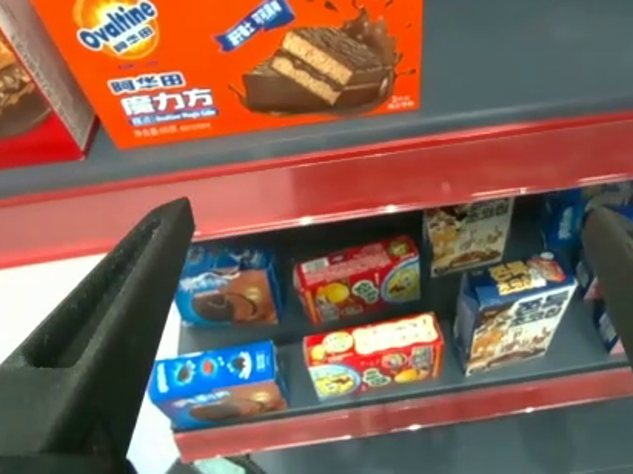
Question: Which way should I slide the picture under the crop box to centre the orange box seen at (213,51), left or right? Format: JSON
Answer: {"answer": "right"}

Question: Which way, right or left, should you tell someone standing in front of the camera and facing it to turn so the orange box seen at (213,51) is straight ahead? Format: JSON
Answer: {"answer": "right"}

